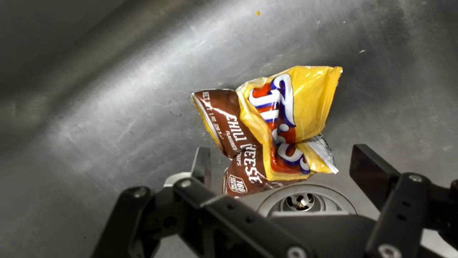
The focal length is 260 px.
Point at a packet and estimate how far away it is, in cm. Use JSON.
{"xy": [264, 118], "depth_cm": 17.5}
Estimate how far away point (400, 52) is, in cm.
21.0
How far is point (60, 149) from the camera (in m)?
0.263
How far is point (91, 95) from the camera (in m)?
0.249
